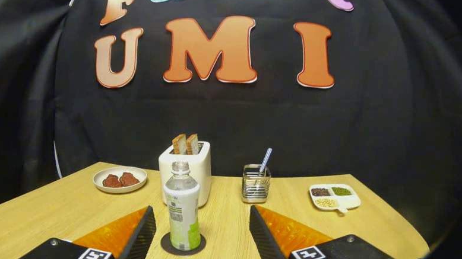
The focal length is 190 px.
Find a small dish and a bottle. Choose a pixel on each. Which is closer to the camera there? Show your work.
Small dish: pixel (117, 170), depth ≈ 67.7 cm
Bottle: pixel (180, 188), depth ≈ 28.5 cm
Compare the depths: 28.5 < 67.7
Answer: bottle
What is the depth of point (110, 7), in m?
0.763
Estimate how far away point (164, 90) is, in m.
0.732
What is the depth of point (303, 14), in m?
0.568
